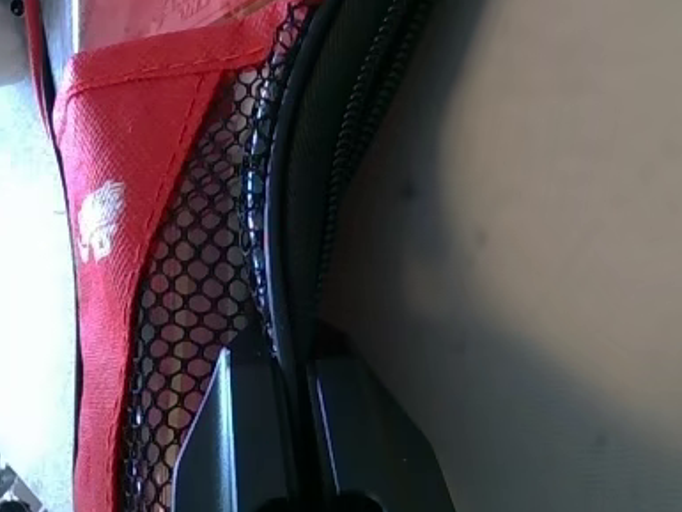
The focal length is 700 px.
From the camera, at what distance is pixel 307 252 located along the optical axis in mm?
119

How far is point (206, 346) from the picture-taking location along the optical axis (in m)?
0.13

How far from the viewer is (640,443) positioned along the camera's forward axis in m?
0.10

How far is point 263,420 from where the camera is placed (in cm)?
9.8

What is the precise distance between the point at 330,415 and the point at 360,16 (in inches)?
2.67

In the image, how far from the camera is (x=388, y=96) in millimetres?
131

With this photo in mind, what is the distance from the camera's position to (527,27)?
0.12 m

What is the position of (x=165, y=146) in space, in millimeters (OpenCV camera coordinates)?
(-35, -22, 137)

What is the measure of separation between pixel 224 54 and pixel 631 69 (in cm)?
7.5

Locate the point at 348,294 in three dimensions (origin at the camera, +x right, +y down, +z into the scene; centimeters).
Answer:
(0.1, 0.8, 14.8)

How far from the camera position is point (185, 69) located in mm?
140

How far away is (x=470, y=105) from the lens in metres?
0.13

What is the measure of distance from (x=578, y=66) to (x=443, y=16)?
0.03 m

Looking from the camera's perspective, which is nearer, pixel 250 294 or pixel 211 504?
pixel 211 504

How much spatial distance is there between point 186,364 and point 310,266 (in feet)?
0.10

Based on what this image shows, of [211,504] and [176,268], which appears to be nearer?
[211,504]
